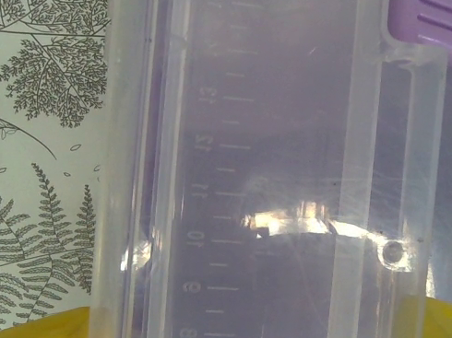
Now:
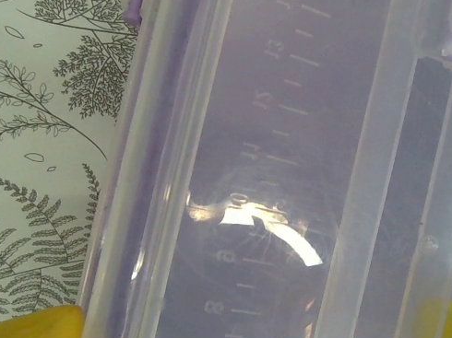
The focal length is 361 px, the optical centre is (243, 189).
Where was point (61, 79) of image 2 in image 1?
[4, 83]
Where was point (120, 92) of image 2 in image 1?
[63, 92]
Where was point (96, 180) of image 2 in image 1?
[46, 178]
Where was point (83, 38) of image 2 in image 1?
[23, 42]
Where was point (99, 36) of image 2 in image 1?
[38, 39]
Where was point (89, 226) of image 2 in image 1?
[42, 223]
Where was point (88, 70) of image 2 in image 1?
[30, 73]
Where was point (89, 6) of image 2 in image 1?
[27, 11]
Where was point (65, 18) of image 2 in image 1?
[4, 25]
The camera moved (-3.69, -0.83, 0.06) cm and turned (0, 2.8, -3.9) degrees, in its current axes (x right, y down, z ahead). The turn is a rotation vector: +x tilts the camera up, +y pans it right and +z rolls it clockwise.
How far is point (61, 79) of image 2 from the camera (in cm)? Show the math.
Match in image 1: (4, 83)
Lens distortion: small
With the camera's turn undone = (4, 83) rotated by (0, -2.8, 3.9) degrees = (-14, 62)
Parallax in x = -14 - 61 = -75 px
Pixels from centre = -14 - 243 = -257 px
Depth = (focal length * move right - pixels from centre * move ahead) / parallax = (361 * (-3.69) - (-257) * 0.06) / (-75) = (-1332.09 - (-15.42)) / (-75) = -1316.67 / (-75) = 17.6 cm
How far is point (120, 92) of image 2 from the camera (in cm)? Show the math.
Match in image 1: (63, 92)
Lens distortion: small
With the camera's turn undone = (63, 92) rotated by (0, -2.8, 3.9) degrees = (48, 77)
Parallax in x = 48 - 120 = -72 px
Pixels from centre = 48 - 243 = -195 px
Depth = (focal length * move right - pixels from centre * move ahead) / parallax = (361 * (-3.69) - (-195) * 0.06) / (-72) = (-1332.09 - (-11.7)) / (-72) = -1320.39 / (-72) = 18.3 cm
